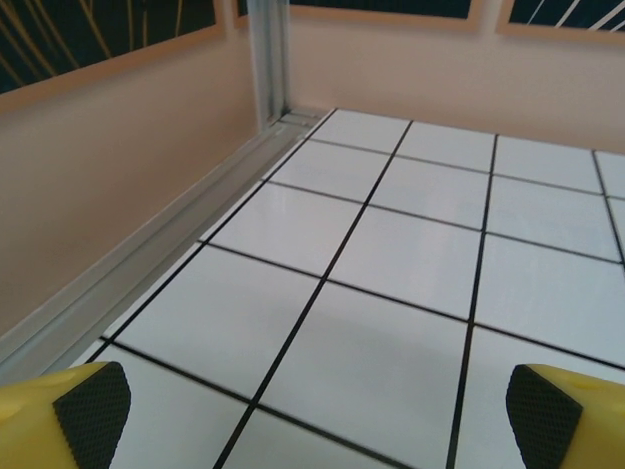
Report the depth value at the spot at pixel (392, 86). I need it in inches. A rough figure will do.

20

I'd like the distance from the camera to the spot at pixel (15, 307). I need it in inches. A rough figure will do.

11

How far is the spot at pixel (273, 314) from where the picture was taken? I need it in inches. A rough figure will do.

10

